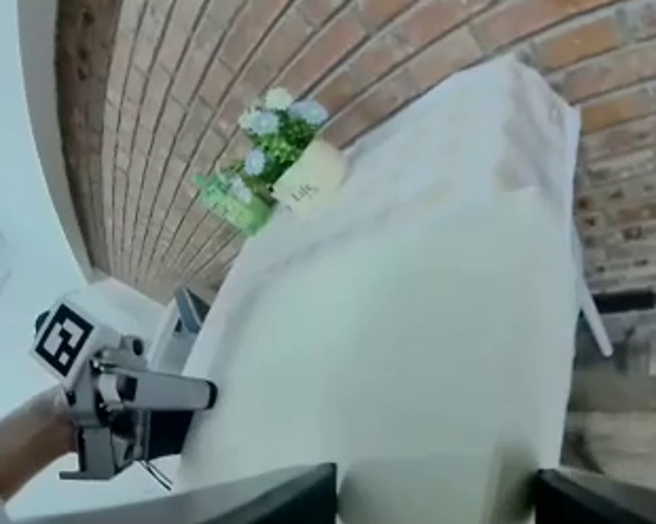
Q: How far is the point at pixel 407,362 from where the picture was taken?
A: 3.9 inches
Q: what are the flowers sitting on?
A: a table with a whitish cover
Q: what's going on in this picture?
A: a tilted wide-angle view shows a pale covered table by a brick wall, with potted flowers at the far end and a hand-held gripper with a black and white marker on the left.
Q: Depth of the point at 369,269 from the viewer?
A: 5.5 inches
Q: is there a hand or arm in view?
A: yes, part of someone's arm shows at the left edge.
Q: Quick one: the point at 489,260 nearer the lens than the point at 638,379?
A: yes
Q: Which would the camera see as farther away: the point at 164,206 or the point at 358,402?
A: the point at 164,206
